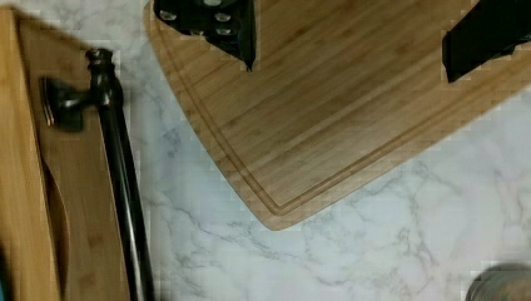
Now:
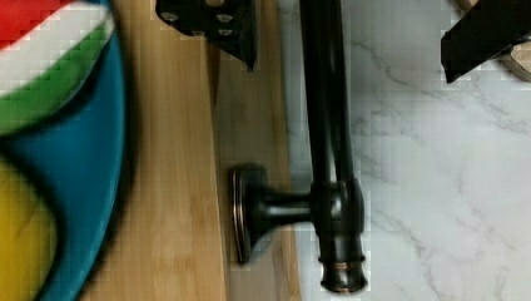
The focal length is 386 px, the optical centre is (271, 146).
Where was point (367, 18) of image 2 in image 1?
[184, 192]
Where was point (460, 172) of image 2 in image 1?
[248, 287]
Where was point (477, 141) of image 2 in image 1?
[255, 266]
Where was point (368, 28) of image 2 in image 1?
[185, 198]
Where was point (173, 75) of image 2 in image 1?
[38, 283]
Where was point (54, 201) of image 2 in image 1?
out of view
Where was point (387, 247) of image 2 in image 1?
out of view
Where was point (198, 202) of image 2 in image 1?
out of view
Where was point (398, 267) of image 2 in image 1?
out of view
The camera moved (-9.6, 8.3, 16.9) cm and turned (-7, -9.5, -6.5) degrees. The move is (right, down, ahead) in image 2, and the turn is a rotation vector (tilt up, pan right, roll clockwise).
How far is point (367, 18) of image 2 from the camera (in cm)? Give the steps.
In image 1: (184, 192)
Lens distortion: small
Without the rotation = (184, 192) rotated by (7, 9.5, 6.5) degrees = (248, 138)
Disparity in y = 138 − 18 = 120 px
Pixels from centre = 138 − 146 = -8 px
Depth = (focal length × move down − pixels from centre × move ahead) ÷ disparity = (386 × 8.3 − (-8) × 16.9) ÷ 120 = (3203.8 − (-135.2)) ÷ 120 = 3339 ÷ 120 = 27.8 cm
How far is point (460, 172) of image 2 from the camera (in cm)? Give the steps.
In image 1: (248, 287)
Lens distortion: small
Without the rotation = (248, 287) rotated by (7, 9.5, 6.5) degrees = (299, 236)
Disparity in x = 299 − 460 = -161 px
Pixels from centre = 299 − 271 = 28 px
Depth = (focal length × move right − pixels from centre × move ahead) ÷ disparity = (386 × (-9.6) − 28 × 16.9) ÷ (-161) = (-3705.6 − 473.2) ÷ (-161) = -4178.8 ÷ (-161) = 26.0 cm
